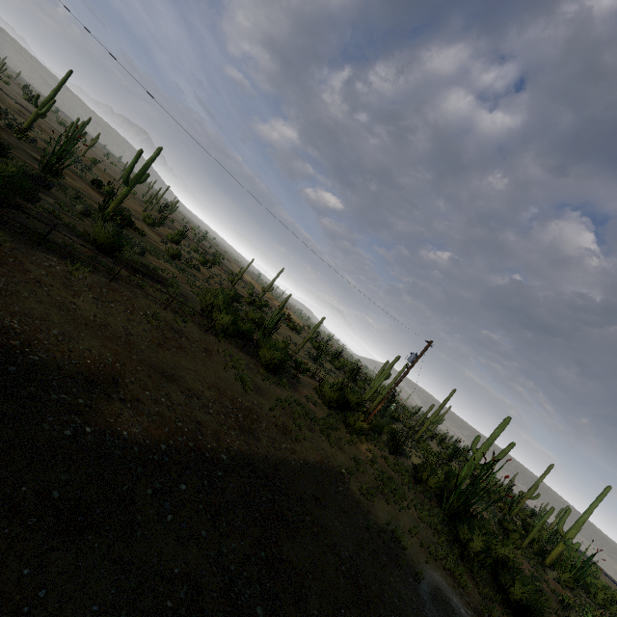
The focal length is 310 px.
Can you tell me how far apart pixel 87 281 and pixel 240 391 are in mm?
6989

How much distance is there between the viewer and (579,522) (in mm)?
28625

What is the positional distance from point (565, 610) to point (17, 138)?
63.6 m

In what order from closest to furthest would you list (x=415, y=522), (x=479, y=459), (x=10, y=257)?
1. (x=10, y=257)
2. (x=415, y=522)
3. (x=479, y=459)

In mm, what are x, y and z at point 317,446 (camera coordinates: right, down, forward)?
(415, 6275, 13992)

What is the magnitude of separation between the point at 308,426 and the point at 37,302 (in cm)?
1188

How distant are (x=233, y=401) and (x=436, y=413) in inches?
1620

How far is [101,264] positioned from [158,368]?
6861 mm

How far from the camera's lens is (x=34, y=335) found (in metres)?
6.57

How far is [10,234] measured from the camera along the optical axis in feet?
34.0

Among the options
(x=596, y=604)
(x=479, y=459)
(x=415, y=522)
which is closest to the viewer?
(x=415, y=522)

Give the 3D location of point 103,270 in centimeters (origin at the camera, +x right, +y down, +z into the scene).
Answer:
(-898, -167, 1352)

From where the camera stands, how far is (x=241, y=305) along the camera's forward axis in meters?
42.8

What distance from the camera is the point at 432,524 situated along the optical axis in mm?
15547

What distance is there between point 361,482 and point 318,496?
494cm

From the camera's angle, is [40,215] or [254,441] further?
[40,215]

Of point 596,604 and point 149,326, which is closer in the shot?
point 149,326

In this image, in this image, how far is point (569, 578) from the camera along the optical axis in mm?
27672

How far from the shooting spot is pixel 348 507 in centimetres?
1091

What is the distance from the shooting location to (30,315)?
7.15 meters

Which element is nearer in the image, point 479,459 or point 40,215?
point 40,215

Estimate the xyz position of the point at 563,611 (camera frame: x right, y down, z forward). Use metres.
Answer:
(16.21, 19.27, 19.61)

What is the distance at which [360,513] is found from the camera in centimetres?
1119
